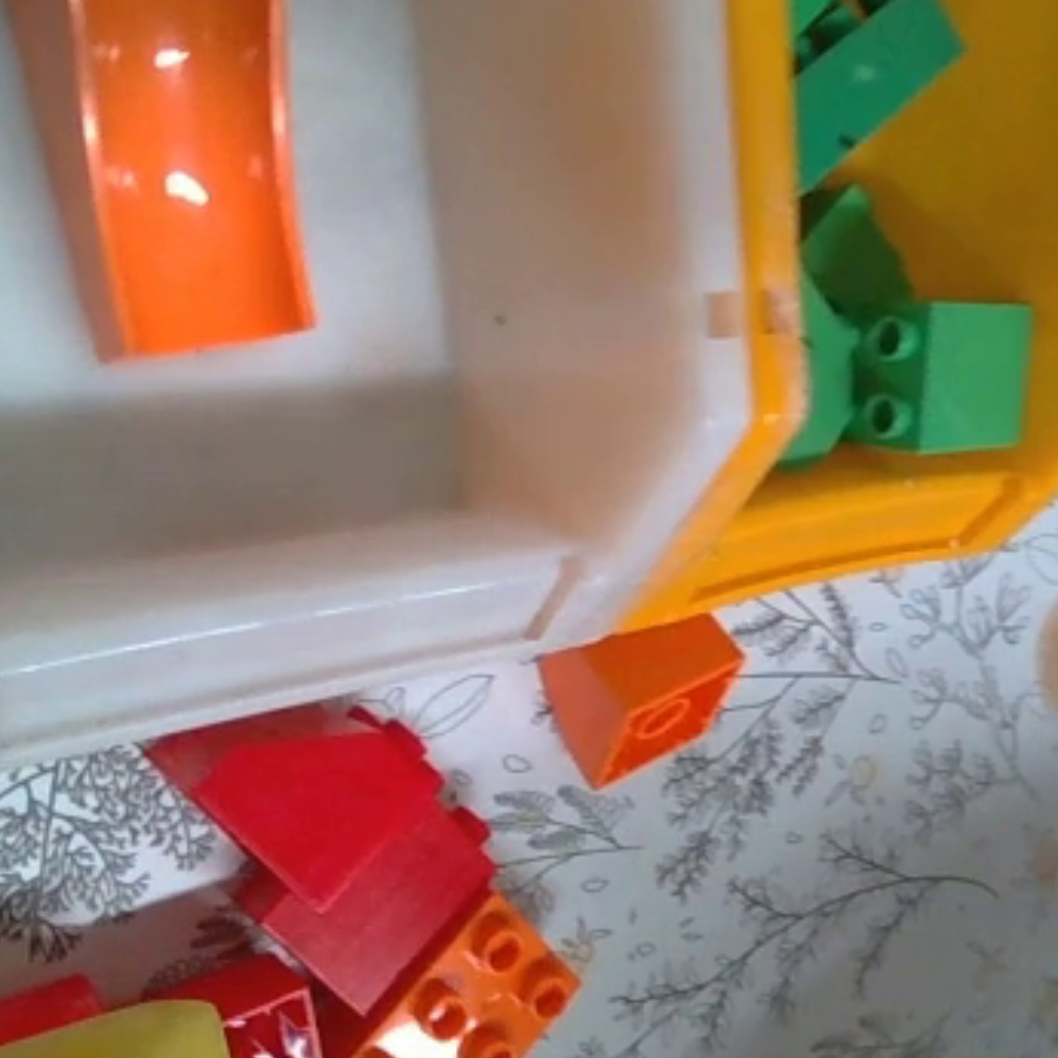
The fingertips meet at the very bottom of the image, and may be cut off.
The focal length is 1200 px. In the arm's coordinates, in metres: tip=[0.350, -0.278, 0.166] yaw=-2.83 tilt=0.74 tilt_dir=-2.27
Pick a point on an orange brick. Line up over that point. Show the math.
Orange brick: at (639, 697)
Spot straight below the gripper: (203, 788)
Offset right in the image ≈ 0.085 m
Offset up in the image ≈ 0.005 m
Image right, in the arm's axes = (cos(yaw), sin(yaw)) = (cos(-2.83), sin(-2.83)) = (-0.952, -0.307)
Image up, in the arm's axes = (-sin(yaw), cos(yaw)) = (0.307, -0.952)
Move = offset right · image right + offset up · image up = 0.085 · (-0.952, -0.307) + 0.005 · (0.307, -0.952) = (-0.079, -0.031) m
Target = tip + move = (0.350, -0.278) + (-0.079, -0.031) = (0.271, -0.309) m
Length of the move = √((-0.079)² + (-0.031)²) = 0.085 m
Already lined up (within 0.02 m)? 0.085 ≥ 0.02, so no
